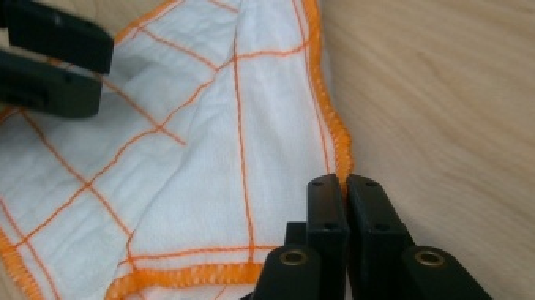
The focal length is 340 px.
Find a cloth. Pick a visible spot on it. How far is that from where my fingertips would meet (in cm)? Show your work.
Where the fingertips would meet: pixel (334, 209), depth ≈ 11.2 cm
Cloth: pixel (136, 201), depth ≈ 15.3 cm
Forward = object depth - fingertip depth = 15.3 - 11.2 = 4.1 cm
Right of the fingertips ≈ -8.5 cm
Down from the fingertips ≈ -0.1 cm
Straight-line distance = √(forward² + right² + down²) = √(4.1² + (-8.5)² + (-0.1)²) = 9.4 cm
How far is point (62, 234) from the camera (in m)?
0.152
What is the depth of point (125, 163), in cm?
16.5
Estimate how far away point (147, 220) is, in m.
0.118
